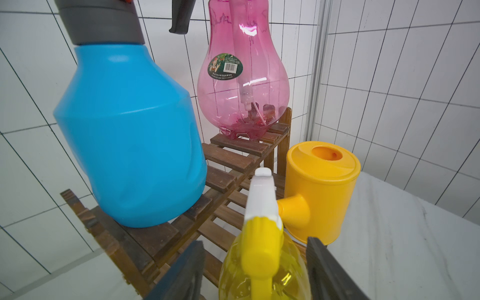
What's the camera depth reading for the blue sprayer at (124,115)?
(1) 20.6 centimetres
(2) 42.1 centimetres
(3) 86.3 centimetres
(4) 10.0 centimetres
4
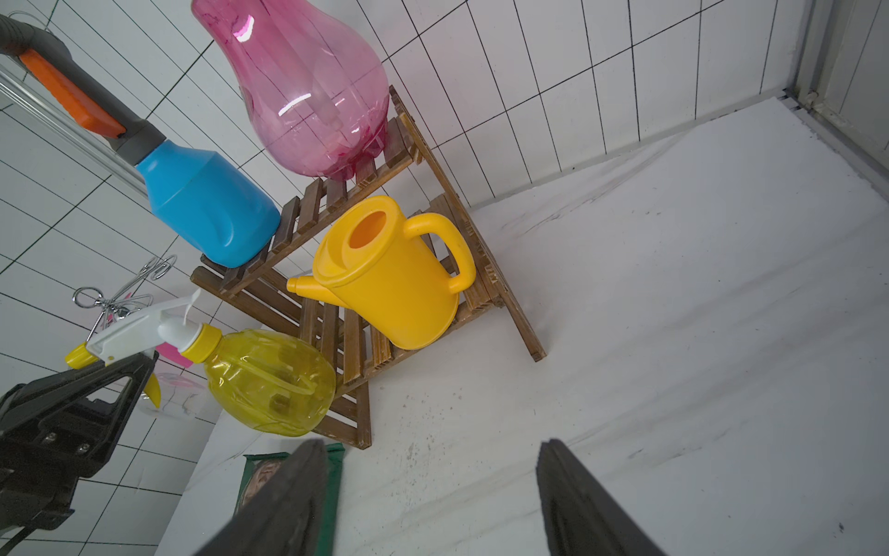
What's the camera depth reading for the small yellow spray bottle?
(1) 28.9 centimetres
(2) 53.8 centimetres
1
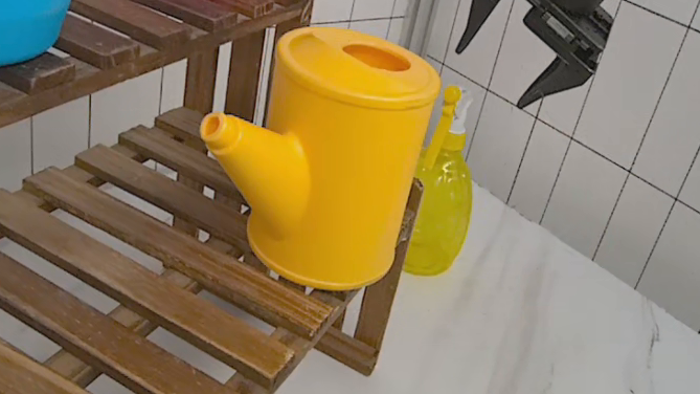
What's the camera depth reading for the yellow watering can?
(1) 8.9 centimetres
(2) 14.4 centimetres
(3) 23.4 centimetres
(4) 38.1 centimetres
4
